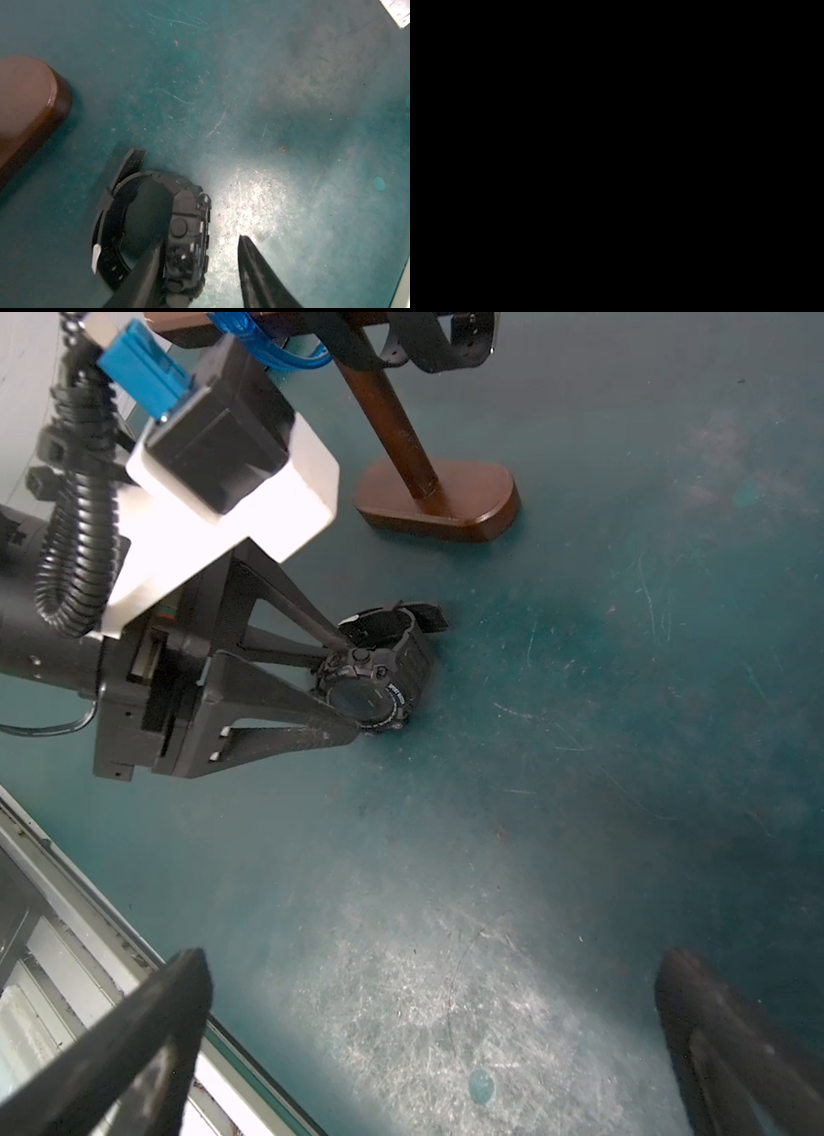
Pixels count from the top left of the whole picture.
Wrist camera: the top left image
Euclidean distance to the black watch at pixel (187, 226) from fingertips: 1.1 inches
